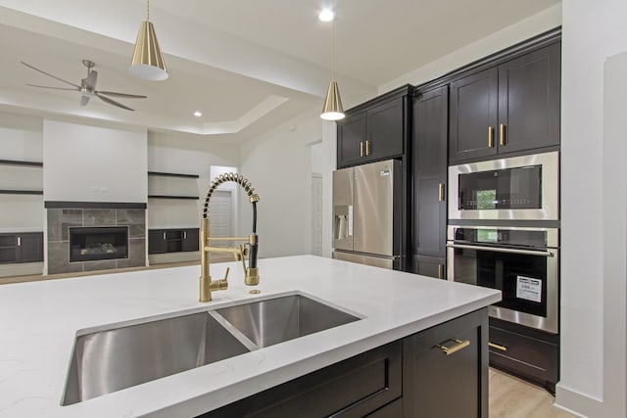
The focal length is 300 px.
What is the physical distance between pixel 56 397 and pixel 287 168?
519cm

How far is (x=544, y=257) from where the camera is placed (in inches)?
76.5

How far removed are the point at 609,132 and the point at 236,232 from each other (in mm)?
6898

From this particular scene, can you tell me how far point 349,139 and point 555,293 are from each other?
235 cm

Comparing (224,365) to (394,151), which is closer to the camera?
(224,365)

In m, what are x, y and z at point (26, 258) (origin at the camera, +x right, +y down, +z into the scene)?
(-4.89, 0.85, 5.18)

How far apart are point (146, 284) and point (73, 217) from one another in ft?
18.2

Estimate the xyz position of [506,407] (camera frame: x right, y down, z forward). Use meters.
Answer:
(1.18, 1.21, 1.85)

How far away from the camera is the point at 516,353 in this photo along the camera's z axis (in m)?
2.11

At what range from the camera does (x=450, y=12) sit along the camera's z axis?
2555 mm

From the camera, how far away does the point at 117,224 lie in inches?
233

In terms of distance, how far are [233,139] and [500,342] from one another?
20.7 ft

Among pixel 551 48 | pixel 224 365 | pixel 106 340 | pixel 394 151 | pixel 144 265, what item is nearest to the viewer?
pixel 224 365

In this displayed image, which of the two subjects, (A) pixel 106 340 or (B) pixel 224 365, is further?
(A) pixel 106 340

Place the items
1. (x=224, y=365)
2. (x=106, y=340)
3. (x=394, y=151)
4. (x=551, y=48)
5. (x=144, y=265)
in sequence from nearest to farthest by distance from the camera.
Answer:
(x=224, y=365)
(x=106, y=340)
(x=551, y=48)
(x=394, y=151)
(x=144, y=265)

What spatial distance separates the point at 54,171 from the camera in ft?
17.6

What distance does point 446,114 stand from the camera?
255 centimetres

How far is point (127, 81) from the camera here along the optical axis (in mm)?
4465

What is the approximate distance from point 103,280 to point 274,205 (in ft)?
15.1

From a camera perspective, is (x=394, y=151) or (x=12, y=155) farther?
(x=12, y=155)

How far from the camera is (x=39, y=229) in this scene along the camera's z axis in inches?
208

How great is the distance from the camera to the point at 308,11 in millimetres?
2576

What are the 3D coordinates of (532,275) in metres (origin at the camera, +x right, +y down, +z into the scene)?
(1.45, 0.44, 2.01)
